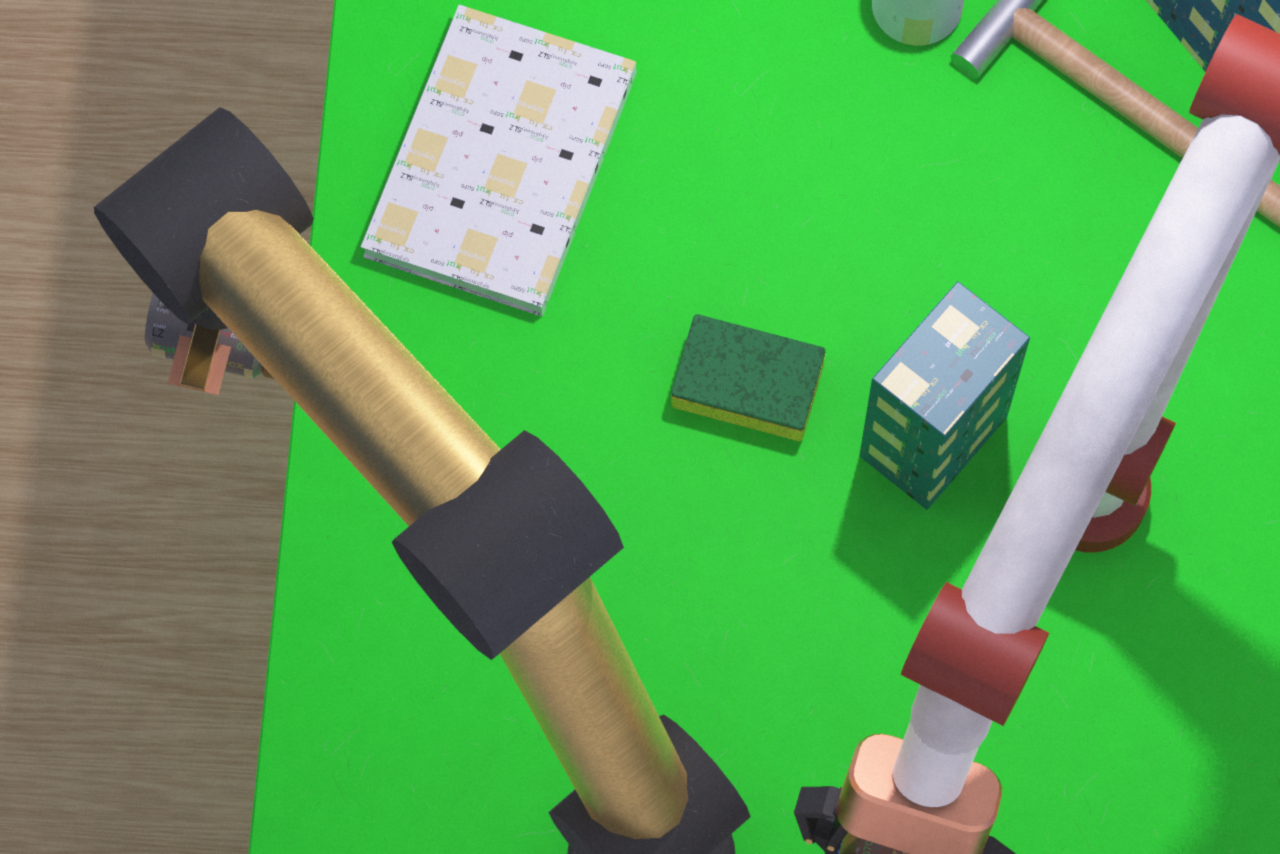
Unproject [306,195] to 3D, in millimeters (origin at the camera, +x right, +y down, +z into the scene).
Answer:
(-325, -226, 3351)

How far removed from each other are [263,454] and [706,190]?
0.833 meters

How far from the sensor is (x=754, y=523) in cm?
249.3

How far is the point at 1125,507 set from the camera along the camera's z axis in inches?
96.73

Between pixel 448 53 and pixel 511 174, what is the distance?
11.0 centimetres

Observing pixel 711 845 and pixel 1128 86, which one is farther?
pixel 1128 86

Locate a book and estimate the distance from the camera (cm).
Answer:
(499, 160), 255.9 cm

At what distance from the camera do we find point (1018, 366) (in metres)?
2.392

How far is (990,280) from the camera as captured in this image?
2548 mm

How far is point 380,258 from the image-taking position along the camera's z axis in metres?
2.555

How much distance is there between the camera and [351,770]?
244.0 centimetres

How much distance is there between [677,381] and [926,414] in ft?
0.769

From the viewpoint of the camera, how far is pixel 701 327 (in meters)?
2.506

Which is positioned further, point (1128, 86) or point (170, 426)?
point (170, 426)

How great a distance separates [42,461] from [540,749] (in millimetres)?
985

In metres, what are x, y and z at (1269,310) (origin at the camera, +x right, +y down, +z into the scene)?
(0.465, -0.086, 2.539)

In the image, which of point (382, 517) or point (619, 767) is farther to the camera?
point (382, 517)

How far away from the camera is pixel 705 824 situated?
2.208 metres
